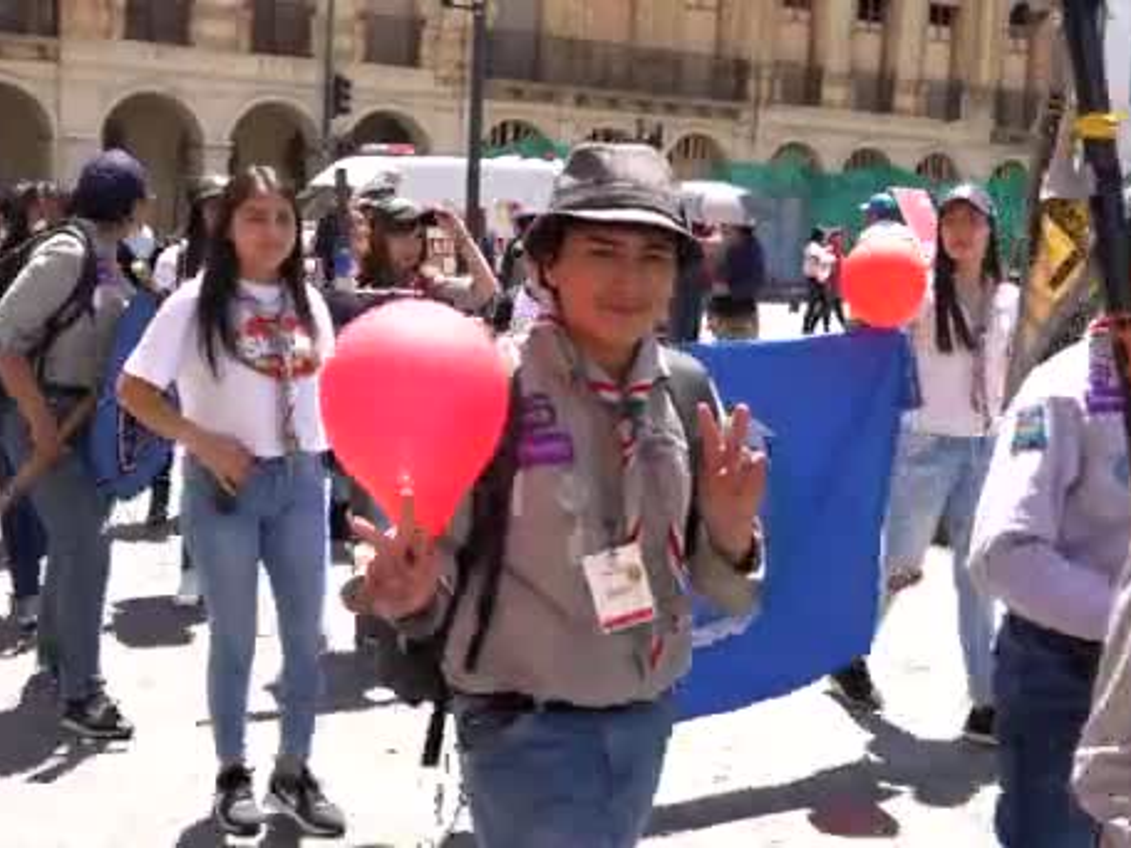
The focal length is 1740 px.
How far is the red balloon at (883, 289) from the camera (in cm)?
558.2
